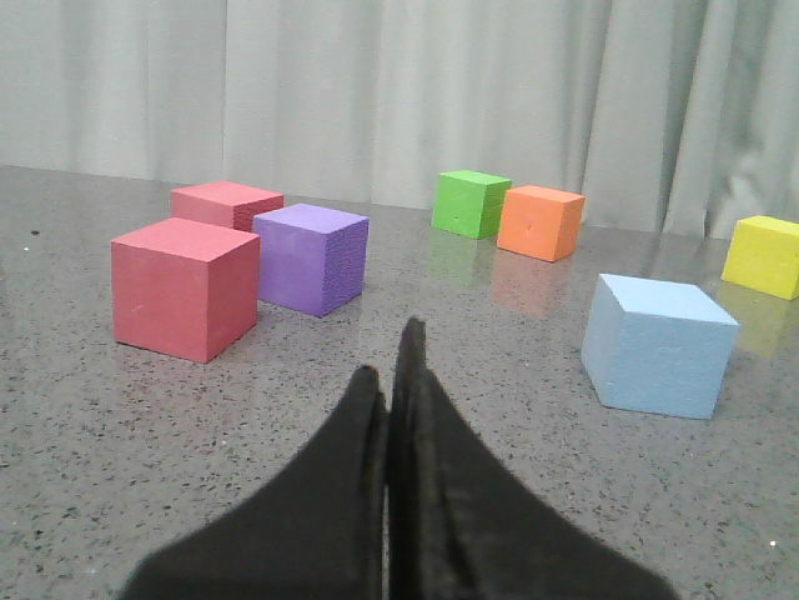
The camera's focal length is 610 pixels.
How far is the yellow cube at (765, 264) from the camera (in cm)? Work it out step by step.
Actual size ≈ 7.1 cm
Edge pixels: (758, 290), (778, 219)
Size in pixels = √((778 - 758)² + (290 - 219)²) = 74 px
Depth = focal length × actual size / size in pixels = 610 × 7.1 / 74 = 58.5 cm
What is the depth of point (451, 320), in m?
0.434
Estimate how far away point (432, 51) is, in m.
0.716
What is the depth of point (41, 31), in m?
0.719
